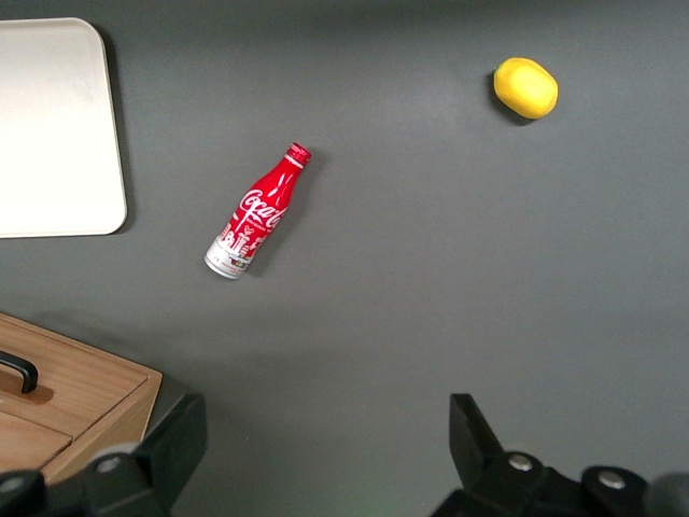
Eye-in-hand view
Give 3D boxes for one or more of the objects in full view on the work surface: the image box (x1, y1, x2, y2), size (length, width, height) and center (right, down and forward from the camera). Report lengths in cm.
yellow lemon: [493, 57, 559, 120]; [7.9, 5.5, 3.7]; [21.6, -20.6, 49.9] cm
red coca-cola bottle: [205, 143, 311, 279]; [18.9, 5.1, 4.7]; [-10.5, -6.0, 53.2] cm

